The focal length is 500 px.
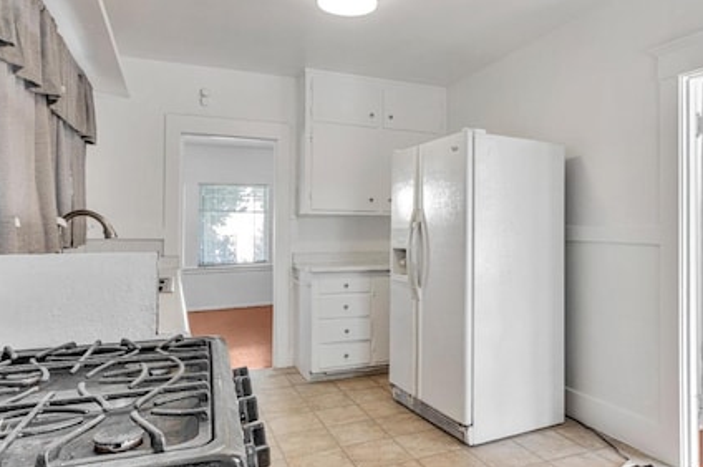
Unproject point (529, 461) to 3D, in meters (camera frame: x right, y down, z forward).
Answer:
(0.90, 1.14, 2.42)

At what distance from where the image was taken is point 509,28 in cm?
311

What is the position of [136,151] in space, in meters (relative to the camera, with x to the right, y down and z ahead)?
(-1.57, -0.61, 3.96)

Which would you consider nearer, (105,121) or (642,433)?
(642,433)

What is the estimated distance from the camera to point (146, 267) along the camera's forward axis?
5.01 ft

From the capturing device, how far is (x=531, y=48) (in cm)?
331

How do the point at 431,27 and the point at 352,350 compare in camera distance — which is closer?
the point at 431,27

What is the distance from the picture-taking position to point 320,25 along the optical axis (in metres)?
3.20

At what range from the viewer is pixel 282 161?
13.9 ft

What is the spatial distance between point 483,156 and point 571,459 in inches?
63.9

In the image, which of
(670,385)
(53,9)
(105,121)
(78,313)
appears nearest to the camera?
(78,313)

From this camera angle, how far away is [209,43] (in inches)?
141

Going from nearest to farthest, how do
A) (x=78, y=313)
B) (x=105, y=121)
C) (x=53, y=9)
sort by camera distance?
(x=78, y=313) → (x=53, y=9) → (x=105, y=121)

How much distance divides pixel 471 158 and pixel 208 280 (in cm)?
580

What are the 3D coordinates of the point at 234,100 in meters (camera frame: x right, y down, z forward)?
(-0.91, -1.06, 4.16)

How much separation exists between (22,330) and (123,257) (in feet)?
0.97

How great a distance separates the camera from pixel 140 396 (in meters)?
0.92

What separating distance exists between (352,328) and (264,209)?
441cm

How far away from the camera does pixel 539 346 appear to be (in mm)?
2778

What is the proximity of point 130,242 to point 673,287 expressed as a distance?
8.49 ft

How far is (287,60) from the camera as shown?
12.7ft

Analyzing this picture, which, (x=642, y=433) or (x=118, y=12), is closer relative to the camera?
(x=642, y=433)

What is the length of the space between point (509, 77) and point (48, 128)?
283 centimetres
